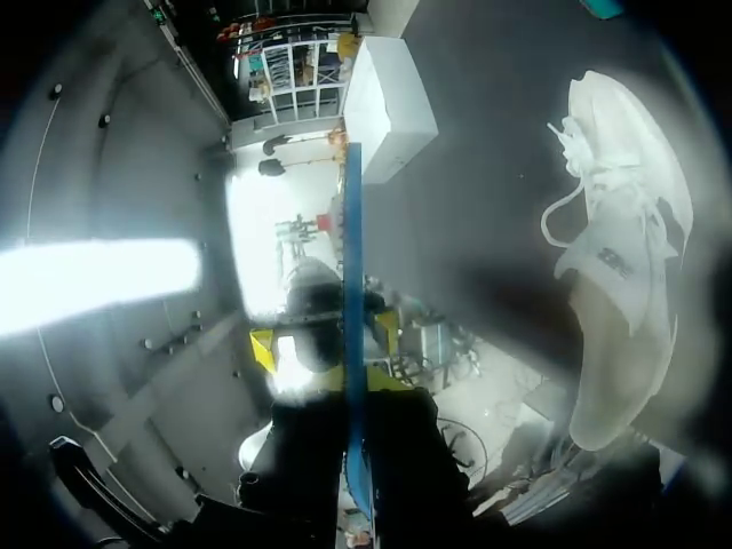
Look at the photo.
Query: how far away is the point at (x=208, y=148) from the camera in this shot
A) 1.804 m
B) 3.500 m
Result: B
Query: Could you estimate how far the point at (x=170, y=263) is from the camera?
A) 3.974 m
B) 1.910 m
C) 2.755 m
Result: C
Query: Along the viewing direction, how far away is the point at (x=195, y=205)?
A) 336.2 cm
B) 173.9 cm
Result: A
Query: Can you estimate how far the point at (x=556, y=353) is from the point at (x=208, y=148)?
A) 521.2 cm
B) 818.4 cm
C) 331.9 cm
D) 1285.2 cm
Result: A
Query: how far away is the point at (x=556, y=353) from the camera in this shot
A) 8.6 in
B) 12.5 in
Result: A
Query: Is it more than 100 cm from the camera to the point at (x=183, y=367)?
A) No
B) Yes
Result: B
